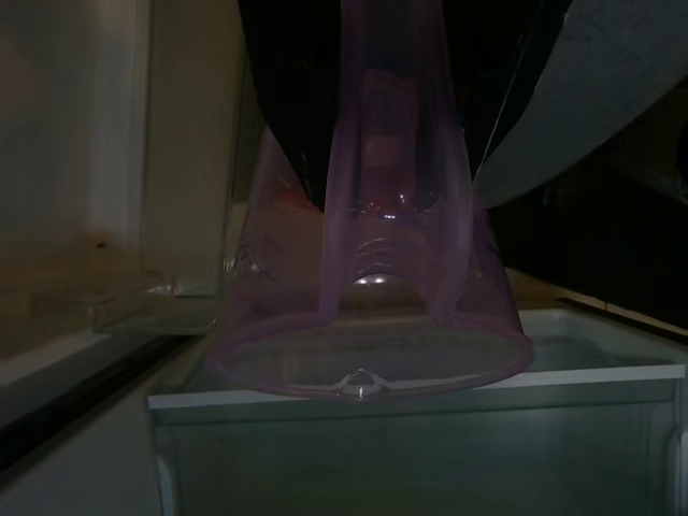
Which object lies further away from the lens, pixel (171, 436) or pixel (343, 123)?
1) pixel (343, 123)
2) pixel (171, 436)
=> 2) pixel (171, 436)
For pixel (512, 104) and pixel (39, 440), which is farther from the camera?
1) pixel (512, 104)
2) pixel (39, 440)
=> 2) pixel (39, 440)
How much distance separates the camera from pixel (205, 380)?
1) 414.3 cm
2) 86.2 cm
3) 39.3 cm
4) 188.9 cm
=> 3) 39.3 cm
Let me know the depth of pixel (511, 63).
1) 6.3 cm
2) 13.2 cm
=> 1) 6.3 cm
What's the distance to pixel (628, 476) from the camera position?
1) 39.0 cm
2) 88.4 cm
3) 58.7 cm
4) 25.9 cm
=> 1) 39.0 cm
